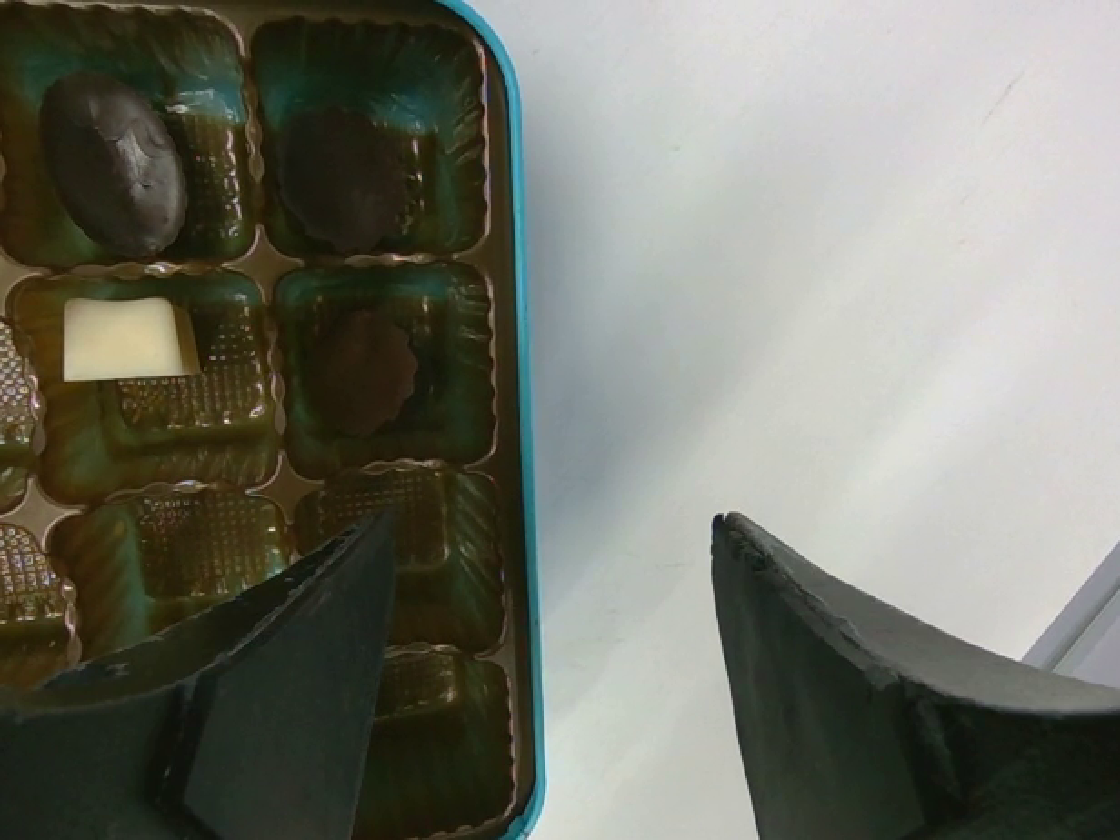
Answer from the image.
If the tray at (90,508) slid sideways at a constant speed, which way, right or left, would get it out of the photo sooner? Left.
Of two statements, 'the tray at (90,508) is left of the centre' and 'the tray at (90,508) is right of the centre', which is false, the first or the second? The second.
